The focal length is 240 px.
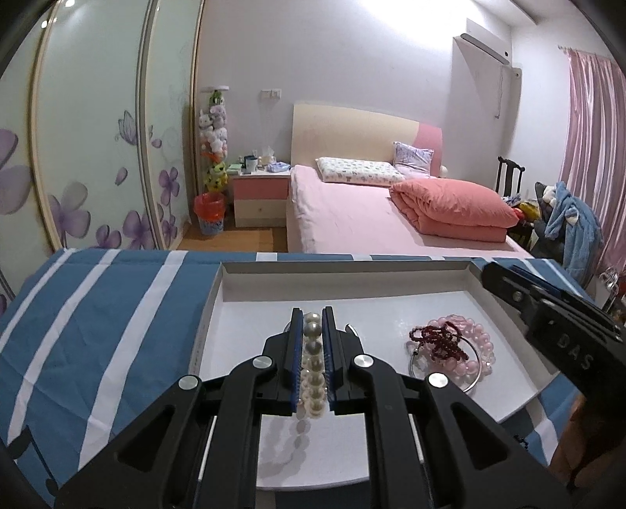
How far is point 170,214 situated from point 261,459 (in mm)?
1762

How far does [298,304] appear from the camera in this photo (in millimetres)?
245

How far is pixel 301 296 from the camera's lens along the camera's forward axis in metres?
0.254

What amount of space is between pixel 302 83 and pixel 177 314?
2091 mm

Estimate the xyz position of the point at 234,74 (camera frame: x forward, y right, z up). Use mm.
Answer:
(1539, -653, 1508)

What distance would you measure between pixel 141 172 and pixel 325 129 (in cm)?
146.3

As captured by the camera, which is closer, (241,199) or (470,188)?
(470,188)

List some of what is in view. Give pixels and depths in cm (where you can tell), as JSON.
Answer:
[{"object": "white tray", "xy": [219, 309], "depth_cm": 22.0}, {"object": "pearl strand", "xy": [312, 368]}]

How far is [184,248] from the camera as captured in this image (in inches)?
64.30

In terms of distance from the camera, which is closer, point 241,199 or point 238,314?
point 238,314

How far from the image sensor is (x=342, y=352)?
82mm

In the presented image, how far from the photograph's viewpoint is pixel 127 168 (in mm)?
935

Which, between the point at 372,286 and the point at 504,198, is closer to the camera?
the point at 372,286

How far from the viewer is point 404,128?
1892 millimetres

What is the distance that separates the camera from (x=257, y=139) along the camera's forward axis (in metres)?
1.877

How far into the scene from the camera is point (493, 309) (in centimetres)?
23.5

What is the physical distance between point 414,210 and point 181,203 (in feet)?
5.523

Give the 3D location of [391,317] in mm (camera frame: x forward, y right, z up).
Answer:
(237, 83, -66)
